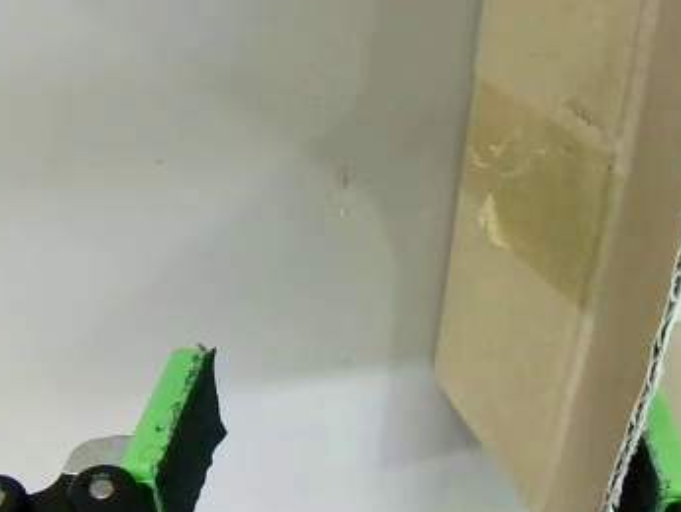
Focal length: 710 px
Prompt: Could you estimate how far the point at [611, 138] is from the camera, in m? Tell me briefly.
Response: 0.194 m or so.

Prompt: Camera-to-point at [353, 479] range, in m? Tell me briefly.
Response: 0.365 m or so.

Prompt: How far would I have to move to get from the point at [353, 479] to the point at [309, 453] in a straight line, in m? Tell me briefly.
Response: Approximately 0.035 m.

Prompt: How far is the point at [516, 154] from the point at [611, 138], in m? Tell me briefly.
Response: Straight line: 0.057 m.

